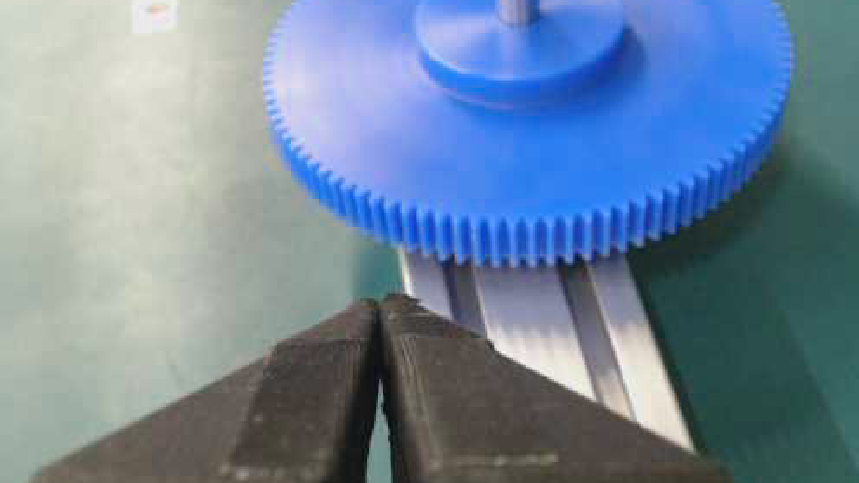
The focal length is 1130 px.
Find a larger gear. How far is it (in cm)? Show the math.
Position in the image: (468, 135)
Edges: (265, 87), (788, 87)
Span in the image = 788 − 265 = 523 px
Actual span ≈ 14.4 cm
Distance = focal length × actual span ÷ span in the image = 1130 × 14.4 ÷ 523 = 31.1 cm
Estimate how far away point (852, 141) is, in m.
0.360
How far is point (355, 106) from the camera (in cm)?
31.5
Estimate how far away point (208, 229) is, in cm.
36.6
